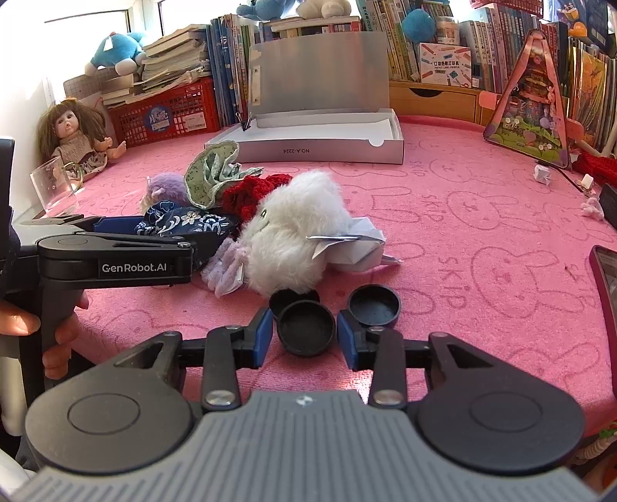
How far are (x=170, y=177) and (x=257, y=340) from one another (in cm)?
23.9

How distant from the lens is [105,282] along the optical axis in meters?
0.112

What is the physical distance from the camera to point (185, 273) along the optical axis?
14.2cm

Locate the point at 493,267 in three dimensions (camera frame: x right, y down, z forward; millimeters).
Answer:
(151, 18, 194)

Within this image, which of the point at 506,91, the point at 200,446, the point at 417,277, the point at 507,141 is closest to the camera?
the point at 200,446

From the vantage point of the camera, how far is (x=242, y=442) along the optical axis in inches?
1.69

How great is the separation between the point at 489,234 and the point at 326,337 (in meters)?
0.187

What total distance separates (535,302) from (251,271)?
20.9cm

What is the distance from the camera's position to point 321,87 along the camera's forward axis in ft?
1.821

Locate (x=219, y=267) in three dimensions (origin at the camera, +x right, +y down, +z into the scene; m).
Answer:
(-0.063, 0.016, 0.205)

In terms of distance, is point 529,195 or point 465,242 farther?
point 529,195

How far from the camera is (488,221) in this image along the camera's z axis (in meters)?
0.244

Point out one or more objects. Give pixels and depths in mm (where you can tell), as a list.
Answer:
- doll [77, 142]: 500 mm
- glass [53, 189]
- phone [607, 278]
- black round cap [306, 326]: 151 mm

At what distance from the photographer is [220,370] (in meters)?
0.067

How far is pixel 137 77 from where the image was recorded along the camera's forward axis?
0.584 metres

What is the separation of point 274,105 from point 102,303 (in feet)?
1.782

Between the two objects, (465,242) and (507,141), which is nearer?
(465,242)

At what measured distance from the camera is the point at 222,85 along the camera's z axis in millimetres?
599
